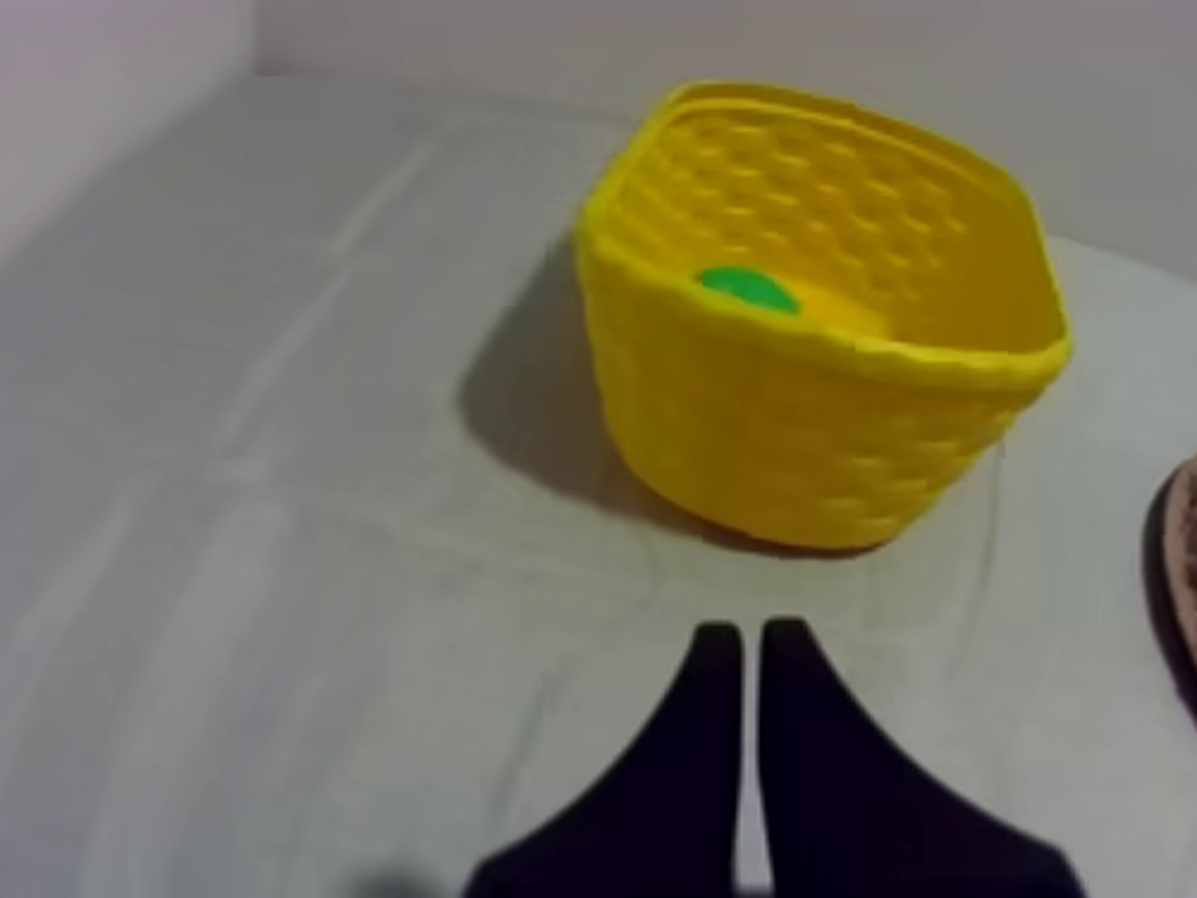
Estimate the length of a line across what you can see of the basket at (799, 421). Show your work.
Physical size ≈ 17.4 cm
Edge pixels: (583, 209), (1009, 422)
Size in pixels = √((1009 - 583)² + (422 - 209)²) = 476 px
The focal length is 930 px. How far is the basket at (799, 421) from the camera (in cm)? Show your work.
Depth = focal length × physical size / size in pixels = 930 × 17.4 / 476 = 34.0 cm
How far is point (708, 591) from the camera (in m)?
0.359
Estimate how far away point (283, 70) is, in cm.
63.4
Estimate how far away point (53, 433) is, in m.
0.329
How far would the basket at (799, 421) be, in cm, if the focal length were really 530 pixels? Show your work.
Depth = focal length × physical size / size in pixels = 530 × 17.4 / 476 = 19.4 cm
